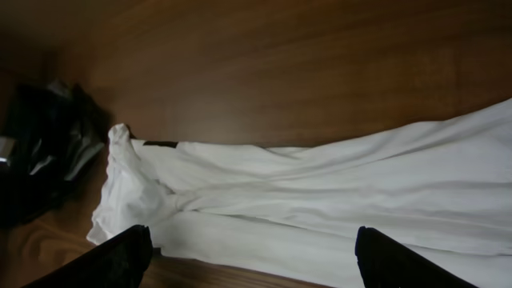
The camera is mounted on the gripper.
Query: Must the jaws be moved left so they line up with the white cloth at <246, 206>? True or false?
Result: True.
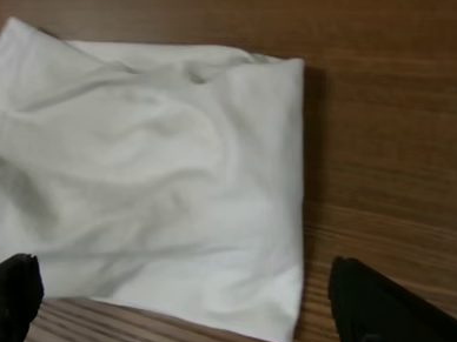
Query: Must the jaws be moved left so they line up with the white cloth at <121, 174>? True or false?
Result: True.
